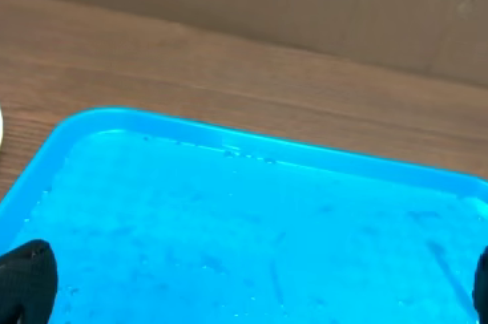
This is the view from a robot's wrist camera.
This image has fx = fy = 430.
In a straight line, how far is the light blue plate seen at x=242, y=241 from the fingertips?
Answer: Distance is 21.2 cm.
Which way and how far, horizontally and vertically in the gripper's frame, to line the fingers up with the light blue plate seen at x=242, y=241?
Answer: The gripper should go 1.6 cm to the left and 14.0 cm down.
